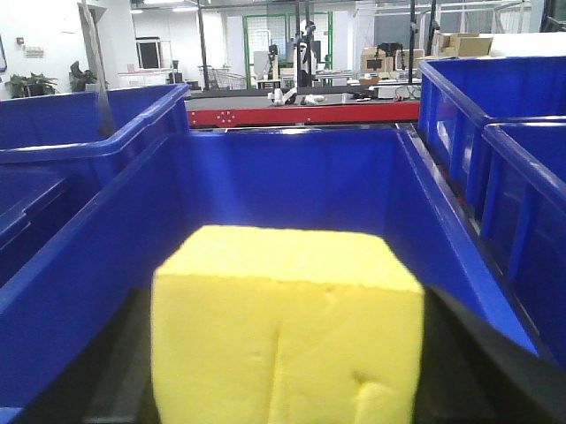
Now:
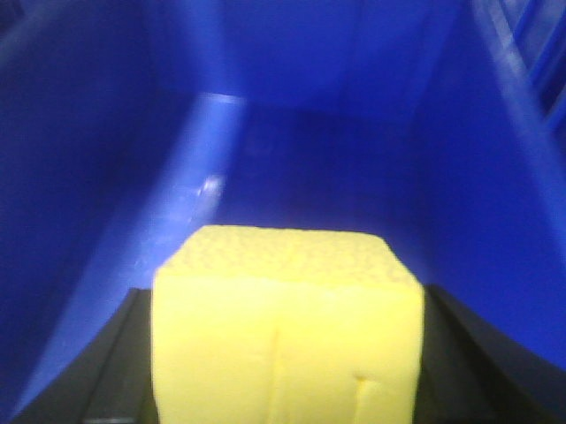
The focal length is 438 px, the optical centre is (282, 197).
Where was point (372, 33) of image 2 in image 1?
[339, 167]
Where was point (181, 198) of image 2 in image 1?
hidden
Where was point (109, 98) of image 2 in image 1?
[157, 232]
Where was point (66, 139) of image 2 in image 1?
[132, 255]
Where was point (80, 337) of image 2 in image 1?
hidden
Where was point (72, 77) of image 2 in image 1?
[136, 214]
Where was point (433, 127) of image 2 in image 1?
[395, 222]
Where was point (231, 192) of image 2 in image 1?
hidden
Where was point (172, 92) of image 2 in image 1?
hidden
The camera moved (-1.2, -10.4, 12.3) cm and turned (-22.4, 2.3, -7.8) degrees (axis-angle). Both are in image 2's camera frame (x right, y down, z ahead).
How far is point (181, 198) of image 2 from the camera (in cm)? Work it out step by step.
In image 1: hidden, so can't triangulate
Depth ≈ 42.7 cm
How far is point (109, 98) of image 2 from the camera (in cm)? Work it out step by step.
In image 1: (157, 232)
Lens distortion: small
Corrected for the turn = (157, 232) rotated by (22.4, -2.3, 7.8) degrees = (138, 36)
Parallax in y = 36 - 98 = -62 px
Pixels from centre = 36 - 197 = -161 px
Depth = (focal length * move down - pixels from centre * move ahead) / parallax = (438 * (-10.4) - (-161) * 12.3) / (-62) = (-4555.2 - (-1980.3)) / (-62) = -2574.9 / (-62) = 41.5 cm
